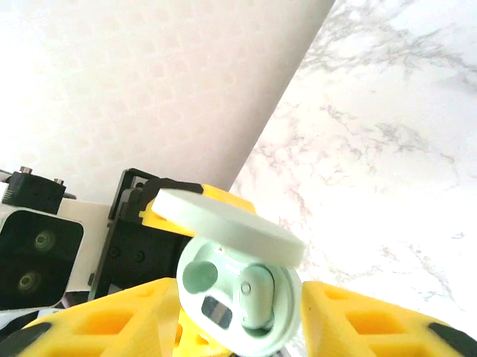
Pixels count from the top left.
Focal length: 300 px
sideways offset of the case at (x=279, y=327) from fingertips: 14 mm to the right
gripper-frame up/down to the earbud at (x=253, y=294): 7 mm down
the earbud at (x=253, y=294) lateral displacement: 5 mm to the right
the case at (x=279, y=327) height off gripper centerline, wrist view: 16 mm down
